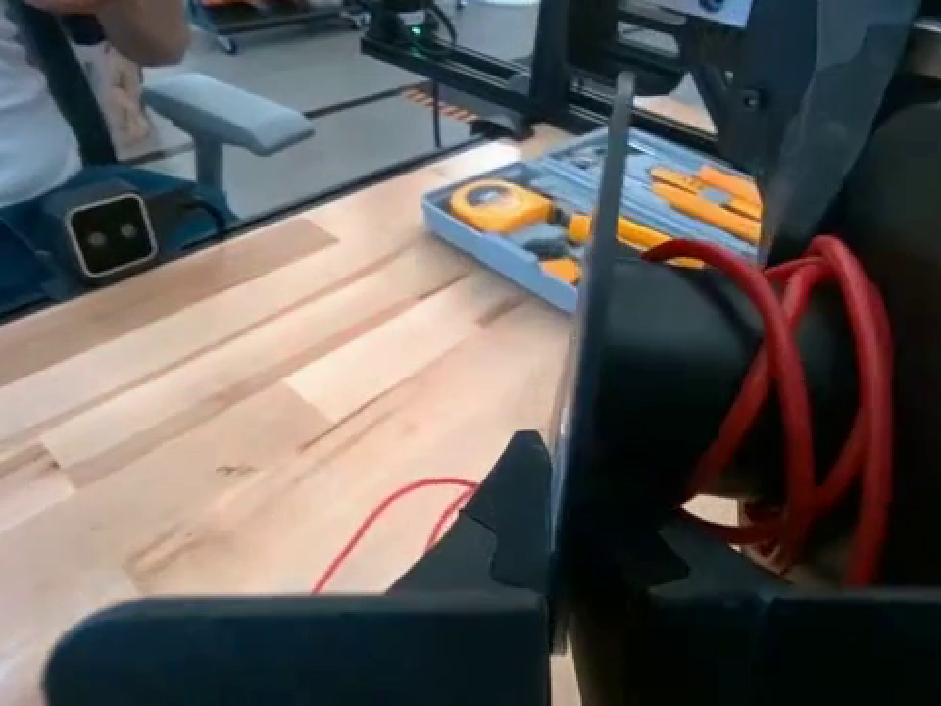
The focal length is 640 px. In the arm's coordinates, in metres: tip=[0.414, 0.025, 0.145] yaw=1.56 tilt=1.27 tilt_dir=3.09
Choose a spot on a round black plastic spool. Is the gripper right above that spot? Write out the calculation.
Round black plastic spool: pixel (940, 336)
Where the gripper would land: (555, 460)
Error right in the image ≈ 0.042 m
Error up in the image ≈ -0.010 m (as if seen from straight overhead; perspective puts the point's pixel above the landing spot)
Image right, in the arm's axes = (cos(yaw), sin(yaw)) = (cos(1.56), sin(1.56)) = (0.011, 1.000)
Image up, in the arm's axes = (-sin(yaw), cos(yaw)) = (-1.000, 0.011)
Move = error right · image right + error up · image up = 0.042 · (0.011, 1.000) + (-0.010) · (-1.000, 0.011) = (0.010, 0.042) m
New position = tip + move = (0.414, 0.025) + (0.010, 0.042) = (0.424, 0.067) m
Distance to move = √(0.010² + 0.042²) = 0.043 m
Lined up (within 0.02 m)? 0.043 ≥ 0.02, so no
